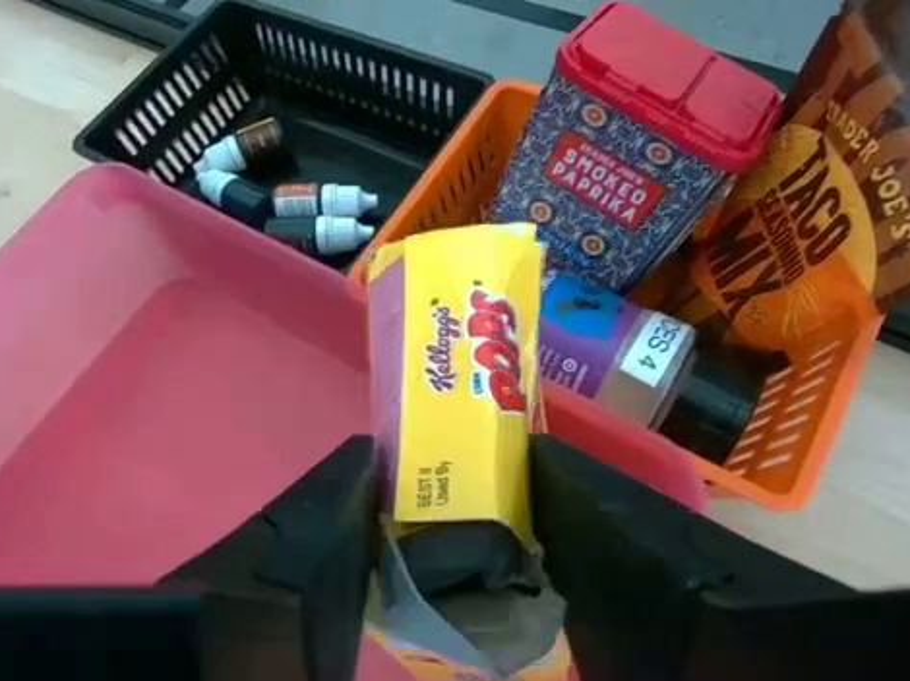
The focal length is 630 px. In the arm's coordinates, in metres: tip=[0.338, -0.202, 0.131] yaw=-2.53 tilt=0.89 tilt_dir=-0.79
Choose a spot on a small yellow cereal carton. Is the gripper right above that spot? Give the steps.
Small yellow cereal carton: pixel (457, 378)
Going straight down, the gripper lands at: (448, 457)
Gap right in the image ≈ 0.004 m
Gap up in the image ≈ 0.007 m
Image right, in the arm's axes = (cos(yaw), sin(yaw)) = (cos(-2.53), sin(-2.53)) = (-0.819, -0.574)
Image up, in the arm's axes = (-sin(yaw), cos(yaw)) = (0.574, -0.819)
Move = gap right * image right + gap up * image up = 0.004 * (-0.819, -0.574) + 0.007 * (0.574, -0.819) = (0.001, -0.008) m
Target = tip + move = (0.338, -0.202) + (0.001, -0.008) = (0.339, -0.210) m
Length of the move = sqrt(0.001^2 + (-0.008)^2) = 0.008 m
Lined up (within 0.02 m)? 0.008 < 0.02, so yes
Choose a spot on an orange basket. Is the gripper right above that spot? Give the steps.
Orange basket: pixel (823, 418)
Going straight down, the gripper lands at: (448, 457)
Gap right in the image ≈ 0.096 m
Gap up in the image ≈ 0.031 m
Image right, in the arm's axes = (cos(yaw), sin(yaw)) = (cos(-2.53), sin(-2.53)) = (-0.819, -0.574)
Image up, in the arm's axes = (-sin(yaw), cos(yaw)) = (0.574, -0.819)
Move = gap right * image right + gap up * image up = 0.096 * (-0.819, -0.574) + 0.031 * (0.574, -0.819) = (-0.061, -0.080) m
Target = tip + move = (0.338, -0.202) + (-0.061, -0.080) = (0.277, -0.282) m
Length of the move = sqrt((-0.061)^2 + (-0.080)^2) = 0.101 m
Lined up (within 0.02 m)? 0.101 >= 0.02, so no
